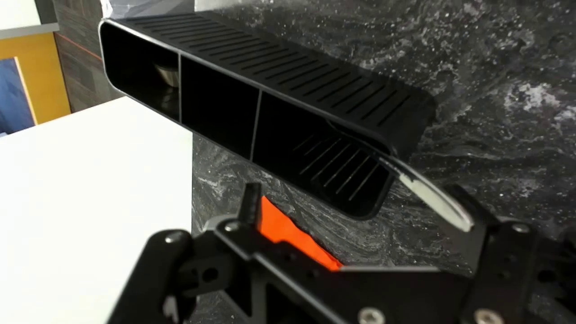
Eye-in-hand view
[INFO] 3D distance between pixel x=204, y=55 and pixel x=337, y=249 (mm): 270
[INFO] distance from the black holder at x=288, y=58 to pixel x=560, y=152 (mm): 208
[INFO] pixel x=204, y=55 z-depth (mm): 236
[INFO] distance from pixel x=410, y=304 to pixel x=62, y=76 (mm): 3168
